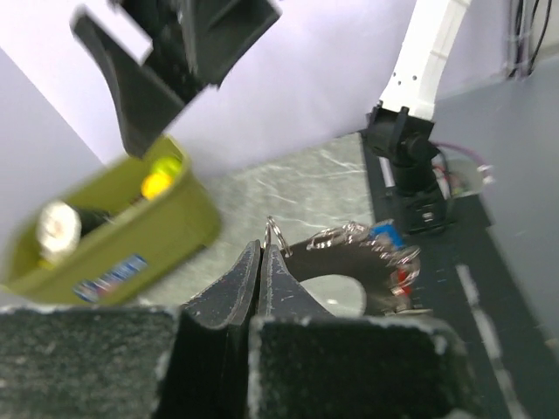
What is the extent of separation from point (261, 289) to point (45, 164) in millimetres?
893

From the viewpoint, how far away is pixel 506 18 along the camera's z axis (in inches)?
24.60

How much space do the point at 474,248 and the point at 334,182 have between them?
290mm

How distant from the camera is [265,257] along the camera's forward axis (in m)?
0.128

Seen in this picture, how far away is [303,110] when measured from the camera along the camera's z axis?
0.797 meters

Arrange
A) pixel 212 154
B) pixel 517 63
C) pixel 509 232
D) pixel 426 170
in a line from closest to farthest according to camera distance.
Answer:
pixel 509 232 < pixel 426 170 < pixel 517 63 < pixel 212 154

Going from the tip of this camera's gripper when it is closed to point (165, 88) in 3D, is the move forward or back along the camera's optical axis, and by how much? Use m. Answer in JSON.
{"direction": "forward", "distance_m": 0.128}

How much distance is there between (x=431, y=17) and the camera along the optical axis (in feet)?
1.372

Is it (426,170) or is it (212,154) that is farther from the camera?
(212,154)

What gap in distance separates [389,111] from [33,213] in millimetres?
761

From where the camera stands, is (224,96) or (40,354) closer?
(40,354)

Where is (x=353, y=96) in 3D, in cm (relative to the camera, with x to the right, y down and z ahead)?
(16.8, -25.9, 76.7)

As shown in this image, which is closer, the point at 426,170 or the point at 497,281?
the point at 497,281

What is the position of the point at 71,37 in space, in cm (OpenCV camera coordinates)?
(-44.5, -37.4, 72.6)

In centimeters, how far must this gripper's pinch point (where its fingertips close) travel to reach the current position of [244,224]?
54.2

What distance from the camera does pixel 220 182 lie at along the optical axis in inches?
33.35

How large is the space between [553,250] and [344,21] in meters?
0.535

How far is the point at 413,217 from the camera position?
0.515 m

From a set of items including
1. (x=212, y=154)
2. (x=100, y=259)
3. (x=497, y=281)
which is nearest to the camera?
(x=497, y=281)

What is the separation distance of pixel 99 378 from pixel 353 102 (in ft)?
2.667

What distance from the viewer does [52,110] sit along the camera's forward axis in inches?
32.78

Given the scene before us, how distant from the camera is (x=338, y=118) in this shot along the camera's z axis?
2.641 feet

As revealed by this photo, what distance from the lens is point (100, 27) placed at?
25.5cm

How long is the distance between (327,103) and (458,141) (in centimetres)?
30.0

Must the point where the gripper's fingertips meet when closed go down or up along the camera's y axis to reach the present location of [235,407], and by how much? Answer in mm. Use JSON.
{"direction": "down", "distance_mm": 24}

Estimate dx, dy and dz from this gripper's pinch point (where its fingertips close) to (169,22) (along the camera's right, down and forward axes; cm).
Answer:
(-7.6, -16.0, 10.5)

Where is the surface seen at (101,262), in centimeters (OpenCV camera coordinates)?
(-29.6, 8.5, 56.9)
